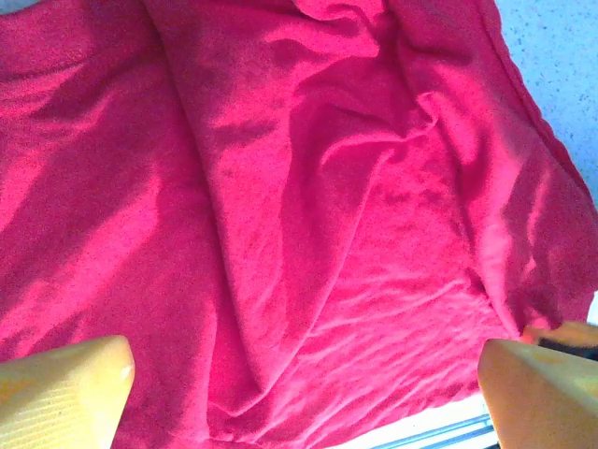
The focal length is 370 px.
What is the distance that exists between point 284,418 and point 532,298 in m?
0.244

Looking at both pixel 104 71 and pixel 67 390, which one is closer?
pixel 67 390

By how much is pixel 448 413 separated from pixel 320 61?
337mm

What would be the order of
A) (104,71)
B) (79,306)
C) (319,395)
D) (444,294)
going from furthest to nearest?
(444,294) → (319,395) → (79,306) → (104,71)

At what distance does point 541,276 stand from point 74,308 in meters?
0.365

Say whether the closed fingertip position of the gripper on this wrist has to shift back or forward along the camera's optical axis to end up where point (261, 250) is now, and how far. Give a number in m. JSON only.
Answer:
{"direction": "forward", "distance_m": 0.108}

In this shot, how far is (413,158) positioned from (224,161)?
13.0cm

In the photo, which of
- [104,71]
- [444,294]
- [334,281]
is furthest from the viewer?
[444,294]

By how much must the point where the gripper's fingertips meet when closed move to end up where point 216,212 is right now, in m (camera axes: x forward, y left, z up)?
(0.091, 0.043, 0.040)

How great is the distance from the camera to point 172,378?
0.673 ft

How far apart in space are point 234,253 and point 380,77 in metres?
0.136

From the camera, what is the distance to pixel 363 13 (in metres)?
0.202

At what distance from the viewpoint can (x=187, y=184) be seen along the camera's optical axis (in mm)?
187

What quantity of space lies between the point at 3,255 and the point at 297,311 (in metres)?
0.150

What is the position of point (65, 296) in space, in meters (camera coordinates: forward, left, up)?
(0.178, 0.115, -0.036)

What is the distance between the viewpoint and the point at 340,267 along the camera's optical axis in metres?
0.231

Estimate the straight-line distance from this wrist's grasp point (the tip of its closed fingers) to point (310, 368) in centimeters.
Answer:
17.7

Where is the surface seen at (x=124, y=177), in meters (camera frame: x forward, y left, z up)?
(0.174, 0.084, 0.022)

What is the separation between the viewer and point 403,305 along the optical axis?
0.277m

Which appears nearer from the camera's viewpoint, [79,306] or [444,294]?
[79,306]

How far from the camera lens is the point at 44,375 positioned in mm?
70

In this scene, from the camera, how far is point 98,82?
0.161m

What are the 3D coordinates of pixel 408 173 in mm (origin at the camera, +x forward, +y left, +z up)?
(243, -73, 34)

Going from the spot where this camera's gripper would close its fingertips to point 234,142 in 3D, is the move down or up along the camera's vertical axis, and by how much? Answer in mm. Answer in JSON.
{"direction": "up", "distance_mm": 74}

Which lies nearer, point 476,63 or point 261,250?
point 261,250

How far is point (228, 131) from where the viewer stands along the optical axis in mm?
174

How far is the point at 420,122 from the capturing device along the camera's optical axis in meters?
0.233
